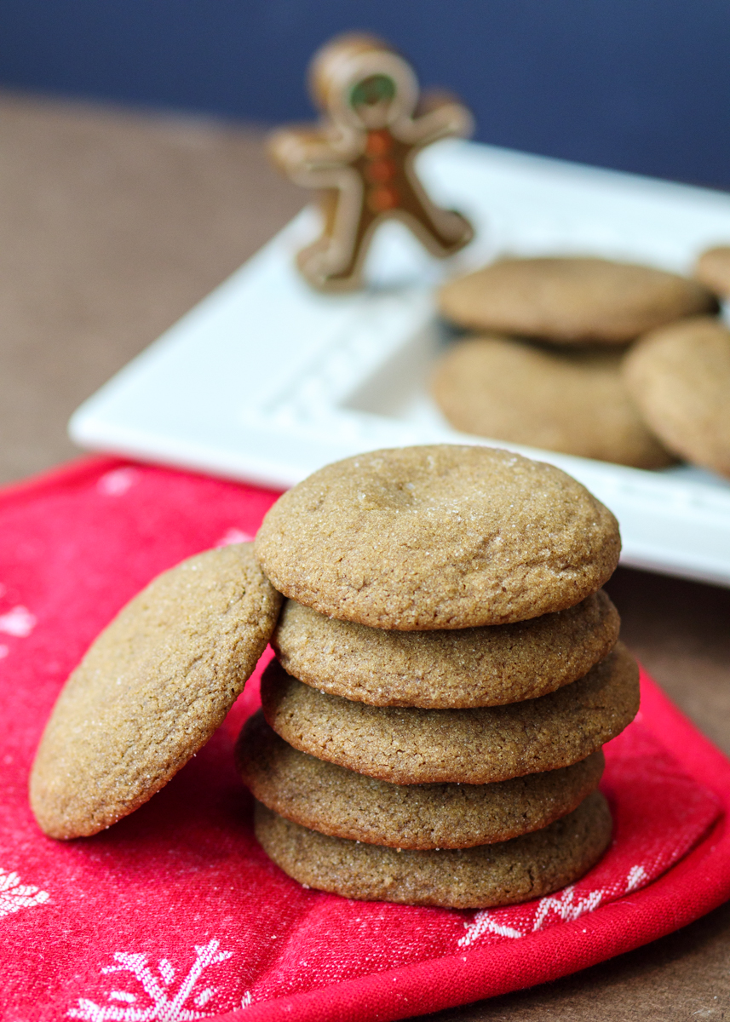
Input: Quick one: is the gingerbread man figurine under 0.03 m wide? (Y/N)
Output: N.
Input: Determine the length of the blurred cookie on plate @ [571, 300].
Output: Approx. 0.074 m.
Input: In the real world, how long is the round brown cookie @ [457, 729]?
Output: Approx. 0.062 m.
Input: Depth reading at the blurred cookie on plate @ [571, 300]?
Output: Approx. 0.452 m.
